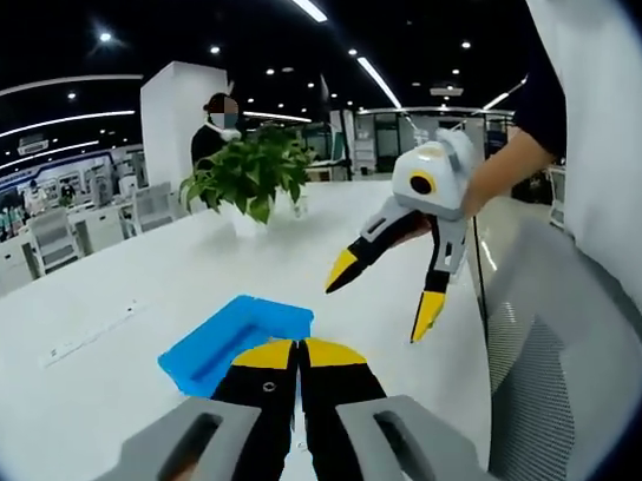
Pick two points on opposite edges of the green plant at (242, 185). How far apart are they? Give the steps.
Real size ≈ 33.9 cm
Edges: (210, 207), (301, 147)
Size in pixels = √((301 − 210)² + (207 − 147)²) = 109 px
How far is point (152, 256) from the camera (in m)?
0.689
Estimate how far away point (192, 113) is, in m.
3.031
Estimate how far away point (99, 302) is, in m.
0.417
